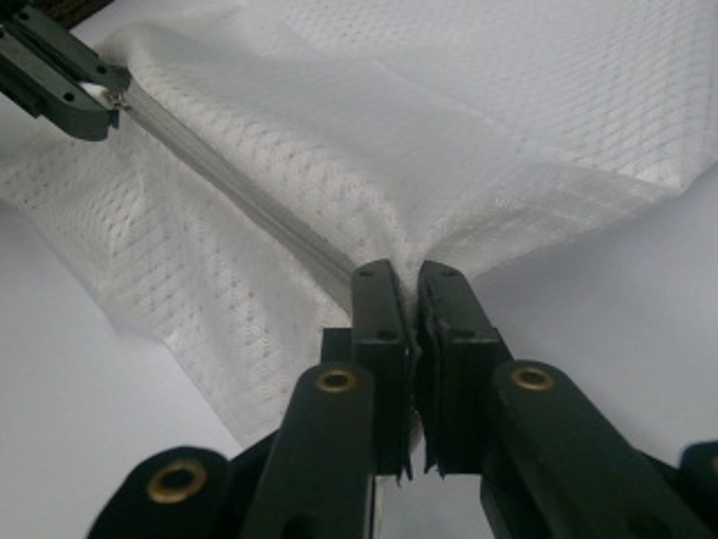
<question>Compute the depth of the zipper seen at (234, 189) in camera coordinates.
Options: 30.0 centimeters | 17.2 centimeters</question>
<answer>17.2 centimeters</answer>
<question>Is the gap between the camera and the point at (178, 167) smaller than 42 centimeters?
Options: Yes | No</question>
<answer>Yes</answer>
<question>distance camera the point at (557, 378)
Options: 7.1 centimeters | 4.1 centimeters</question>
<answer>7.1 centimeters</answer>
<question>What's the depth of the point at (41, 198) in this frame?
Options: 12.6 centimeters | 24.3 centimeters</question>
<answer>24.3 centimeters</answer>
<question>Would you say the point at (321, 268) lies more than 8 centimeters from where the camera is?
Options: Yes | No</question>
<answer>Yes</answer>
